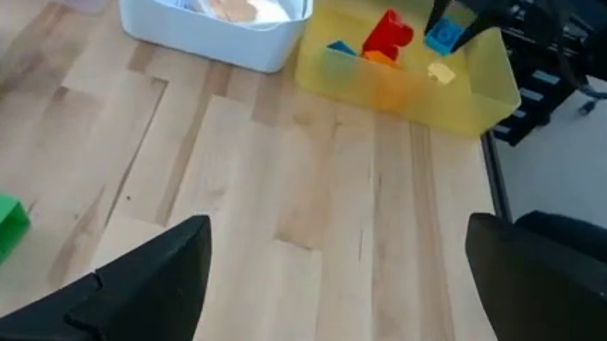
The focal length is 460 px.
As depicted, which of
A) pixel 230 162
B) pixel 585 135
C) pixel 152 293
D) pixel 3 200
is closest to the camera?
pixel 152 293

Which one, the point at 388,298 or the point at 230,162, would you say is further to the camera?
the point at 230,162

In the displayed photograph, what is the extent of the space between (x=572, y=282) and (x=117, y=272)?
73 millimetres

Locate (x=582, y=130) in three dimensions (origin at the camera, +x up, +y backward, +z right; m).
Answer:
(0.195, -2.189, 1.350)

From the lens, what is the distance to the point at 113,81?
432 mm

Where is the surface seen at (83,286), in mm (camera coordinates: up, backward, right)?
(-18, -71, -34)

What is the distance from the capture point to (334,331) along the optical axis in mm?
360

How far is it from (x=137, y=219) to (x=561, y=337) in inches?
13.23

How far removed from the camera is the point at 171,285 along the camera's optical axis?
8.2 cm

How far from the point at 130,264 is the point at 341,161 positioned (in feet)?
1.28

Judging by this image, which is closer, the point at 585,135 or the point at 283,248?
the point at 283,248

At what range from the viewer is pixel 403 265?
41.3 centimetres

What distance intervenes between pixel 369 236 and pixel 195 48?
26.3 centimetres

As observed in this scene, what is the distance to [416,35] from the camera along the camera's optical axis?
0.63 metres

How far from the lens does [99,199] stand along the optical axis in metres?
0.36

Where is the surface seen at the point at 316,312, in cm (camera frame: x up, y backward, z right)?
(-11.1, -36.5, 1.0)

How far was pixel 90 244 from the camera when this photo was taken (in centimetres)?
34.1

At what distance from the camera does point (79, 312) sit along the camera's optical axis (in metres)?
0.06

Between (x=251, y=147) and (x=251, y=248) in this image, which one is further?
(x=251, y=147)

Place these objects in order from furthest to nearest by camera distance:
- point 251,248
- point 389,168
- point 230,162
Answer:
point 389,168 > point 230,162 > point 251,248

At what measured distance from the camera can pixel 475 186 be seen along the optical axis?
1.636ft

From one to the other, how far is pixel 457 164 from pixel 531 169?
1.59 metres
